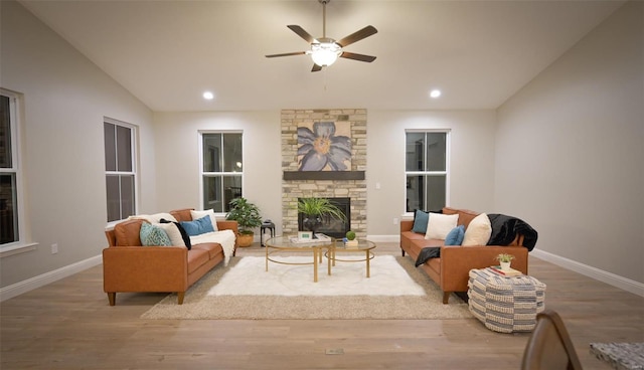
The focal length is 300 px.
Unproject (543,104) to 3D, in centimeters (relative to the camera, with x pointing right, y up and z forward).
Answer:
(352, 129, 470)

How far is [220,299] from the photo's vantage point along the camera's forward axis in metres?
3.16

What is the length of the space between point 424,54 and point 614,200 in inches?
118

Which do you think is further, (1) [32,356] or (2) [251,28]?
(2) [251,28]

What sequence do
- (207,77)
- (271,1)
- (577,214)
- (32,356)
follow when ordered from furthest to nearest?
1. (207,77)
2. (577,214)
3. (271,1)
4. (32,356)

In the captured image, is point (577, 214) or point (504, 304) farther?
point (577, 214)

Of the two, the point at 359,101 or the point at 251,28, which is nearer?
the point at 251,28

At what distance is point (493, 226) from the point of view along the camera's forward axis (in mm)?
3326

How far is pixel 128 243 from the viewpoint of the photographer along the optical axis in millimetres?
3109

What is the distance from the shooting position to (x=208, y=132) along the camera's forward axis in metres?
6.19

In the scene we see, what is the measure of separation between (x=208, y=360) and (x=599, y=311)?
3571 mm

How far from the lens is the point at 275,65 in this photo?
4613 millimetres

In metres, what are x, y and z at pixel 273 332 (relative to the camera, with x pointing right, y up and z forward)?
(-0.41, -1.24, 2.50)

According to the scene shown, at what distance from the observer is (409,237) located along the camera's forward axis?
4.46m

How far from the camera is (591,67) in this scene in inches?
151

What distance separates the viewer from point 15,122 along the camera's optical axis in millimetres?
3447

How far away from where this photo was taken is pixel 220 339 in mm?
2400

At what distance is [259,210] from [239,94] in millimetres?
2299

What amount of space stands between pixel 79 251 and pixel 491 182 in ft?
23.7

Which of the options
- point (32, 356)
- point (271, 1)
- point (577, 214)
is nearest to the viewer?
point (32, 356)

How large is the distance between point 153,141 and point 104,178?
1.56 metres

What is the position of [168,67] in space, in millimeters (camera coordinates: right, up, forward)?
(-2377, 1816, 4586)

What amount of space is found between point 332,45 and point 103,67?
3862mm
